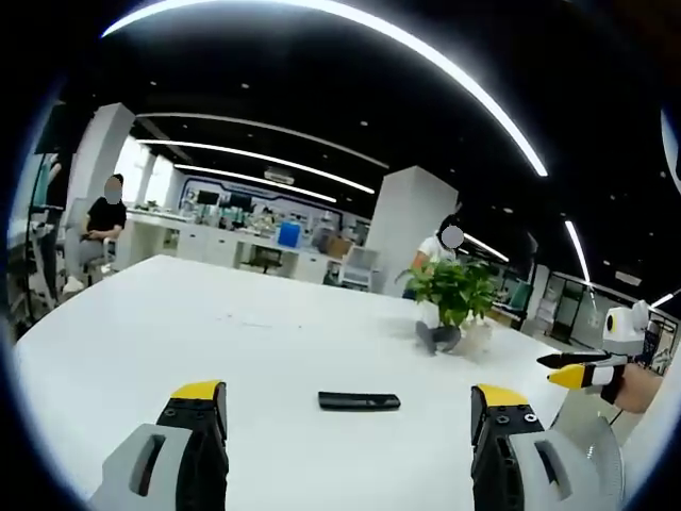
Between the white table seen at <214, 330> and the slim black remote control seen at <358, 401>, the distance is 35 cm.
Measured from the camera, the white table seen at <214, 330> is 43 cm away.
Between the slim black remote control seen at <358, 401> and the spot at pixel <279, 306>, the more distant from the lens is the spot at pixel <279, 306>.
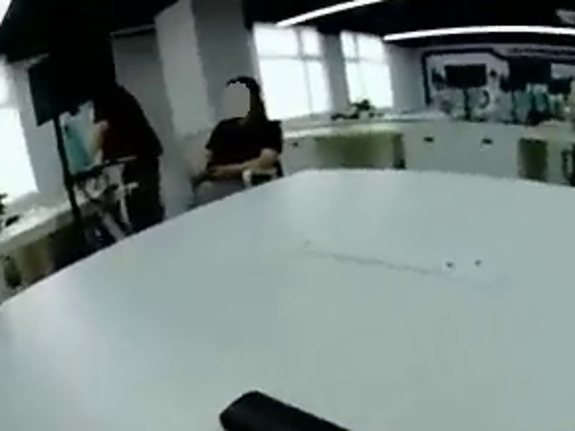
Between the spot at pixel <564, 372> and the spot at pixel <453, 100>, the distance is 506 cm.
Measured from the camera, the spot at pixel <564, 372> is 23 cm away.
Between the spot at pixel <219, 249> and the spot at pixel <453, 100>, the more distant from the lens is the spot at pixel <453, 100>.
